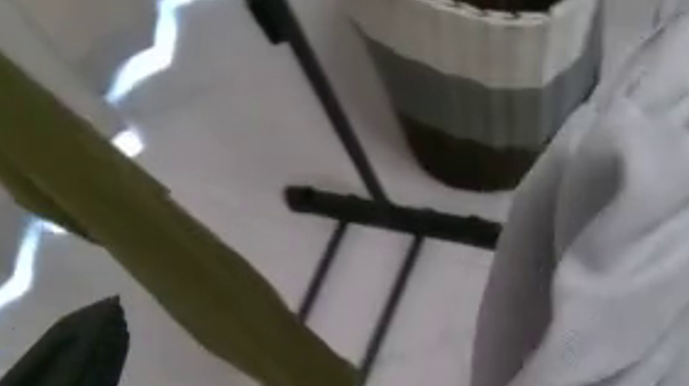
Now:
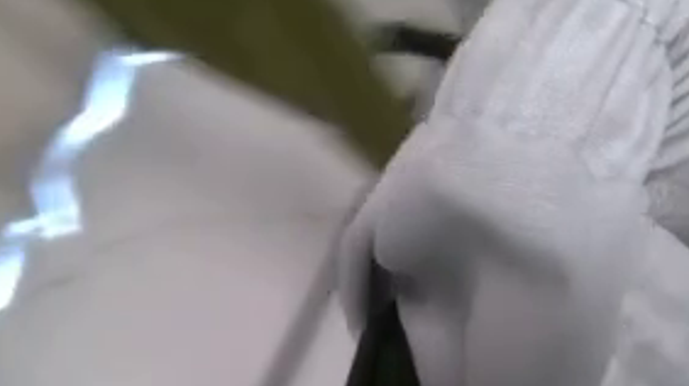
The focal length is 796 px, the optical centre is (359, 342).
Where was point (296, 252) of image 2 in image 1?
out of view
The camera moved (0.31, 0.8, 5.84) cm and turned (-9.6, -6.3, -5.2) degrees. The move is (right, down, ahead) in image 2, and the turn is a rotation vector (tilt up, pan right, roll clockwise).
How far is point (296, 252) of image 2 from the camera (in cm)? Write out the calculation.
In image 1: out of view, so can't triangulate
Depth ≈ 128.9 cm
